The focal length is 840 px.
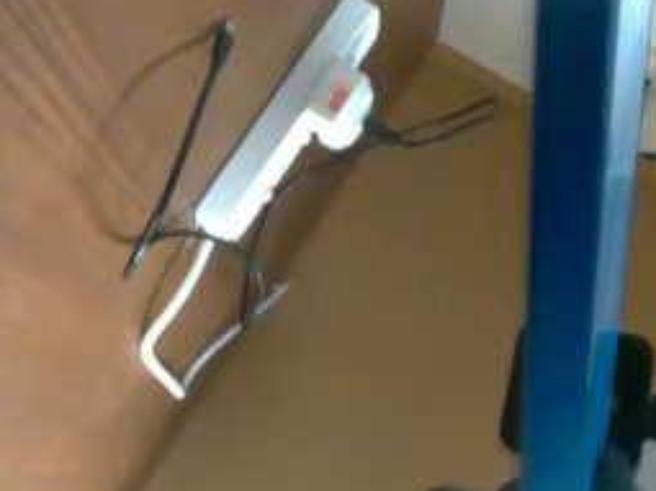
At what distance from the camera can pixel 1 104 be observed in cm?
33.7

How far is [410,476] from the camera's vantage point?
932 millimetres

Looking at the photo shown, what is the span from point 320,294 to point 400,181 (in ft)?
0.568

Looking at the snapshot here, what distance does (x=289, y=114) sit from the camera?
2.004 ft

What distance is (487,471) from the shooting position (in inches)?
36.66

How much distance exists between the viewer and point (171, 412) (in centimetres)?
86.3

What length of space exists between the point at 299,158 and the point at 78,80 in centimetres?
40.6

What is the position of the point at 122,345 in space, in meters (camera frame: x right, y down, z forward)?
(-0.146, 0.073, 0.617)

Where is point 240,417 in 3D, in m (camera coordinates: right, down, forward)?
(-0.096, 0.195, 0.950)

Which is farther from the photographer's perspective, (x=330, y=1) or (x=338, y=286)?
(x=338, y=286)

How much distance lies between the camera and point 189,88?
478mm

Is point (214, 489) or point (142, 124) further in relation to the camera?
point (214, 489)

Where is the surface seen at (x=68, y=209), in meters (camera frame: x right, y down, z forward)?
(-0.128, -0.017, 0.433)

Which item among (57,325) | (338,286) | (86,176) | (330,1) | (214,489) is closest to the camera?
(86,176)

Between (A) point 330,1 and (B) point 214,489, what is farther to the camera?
(B) point 214,489

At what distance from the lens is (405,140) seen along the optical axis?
1050 mm

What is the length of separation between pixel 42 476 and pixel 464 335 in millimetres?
516

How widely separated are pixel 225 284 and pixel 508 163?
1.426 ft

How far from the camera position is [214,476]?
93.4 cm

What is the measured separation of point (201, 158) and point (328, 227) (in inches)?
18.37

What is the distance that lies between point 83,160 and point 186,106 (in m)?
0.091

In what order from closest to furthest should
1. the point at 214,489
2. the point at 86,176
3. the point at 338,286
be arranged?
the point at 86,176 → the point at 214,489 → the point at 338,286

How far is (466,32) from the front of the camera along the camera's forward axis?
101.1cm
